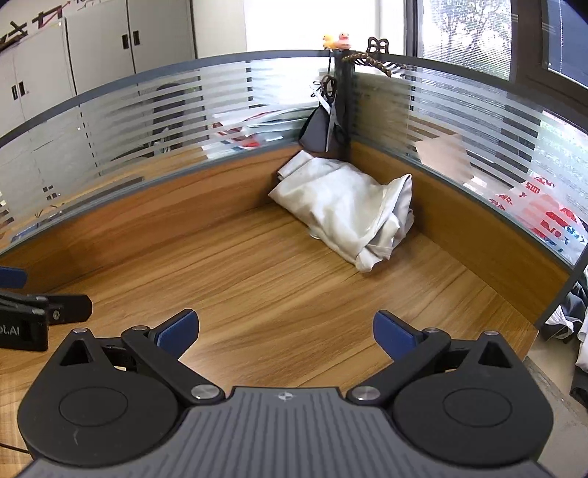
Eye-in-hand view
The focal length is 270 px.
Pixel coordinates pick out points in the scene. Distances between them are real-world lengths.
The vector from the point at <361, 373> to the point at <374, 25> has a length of 180.5 centimetres.
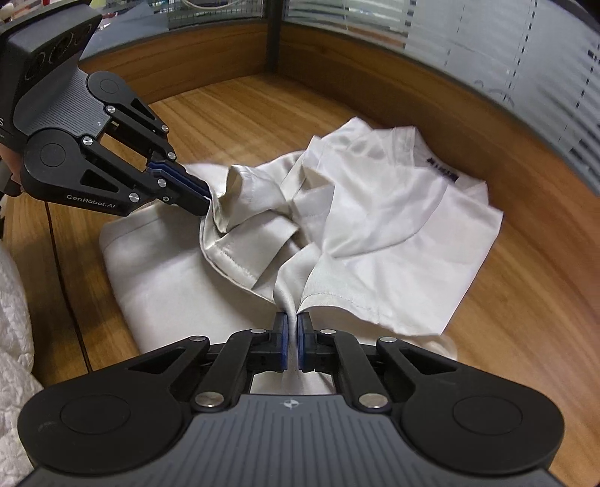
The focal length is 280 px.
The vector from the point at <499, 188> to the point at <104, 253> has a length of 46.8 centimetres.
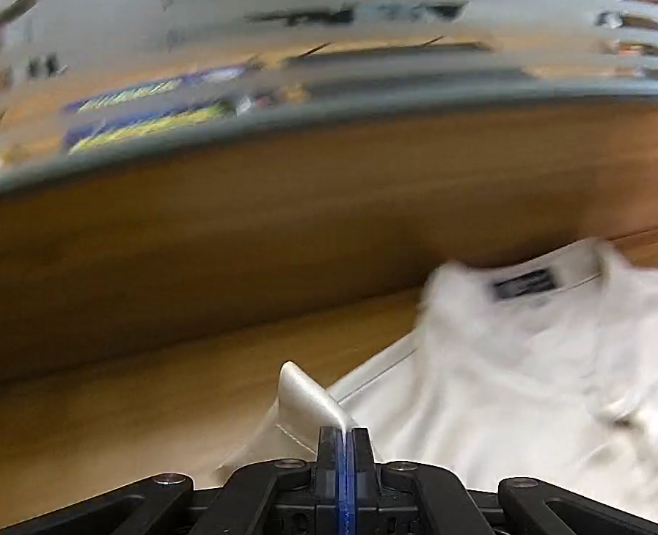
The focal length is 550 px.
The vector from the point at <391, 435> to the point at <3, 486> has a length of 20.3 centimetres.
